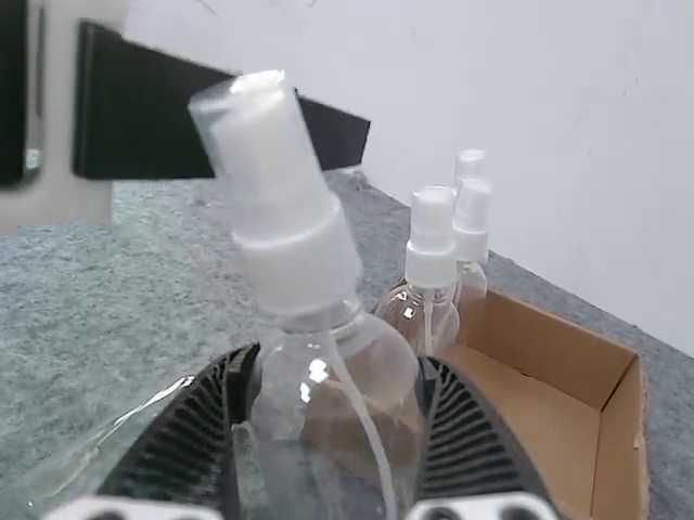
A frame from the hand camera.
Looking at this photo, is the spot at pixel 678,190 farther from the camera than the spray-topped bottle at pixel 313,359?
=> yep
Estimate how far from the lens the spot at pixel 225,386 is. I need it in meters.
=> That's 0.11 m.
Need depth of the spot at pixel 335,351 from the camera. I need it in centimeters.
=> Roughly 11 cm from the viewpoint.
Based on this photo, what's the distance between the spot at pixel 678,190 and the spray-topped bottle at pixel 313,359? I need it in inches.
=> Approximately 16 in.
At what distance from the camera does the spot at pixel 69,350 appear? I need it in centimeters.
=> Around 28 cm.
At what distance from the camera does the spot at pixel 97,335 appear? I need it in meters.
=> It's 0.30 m away.
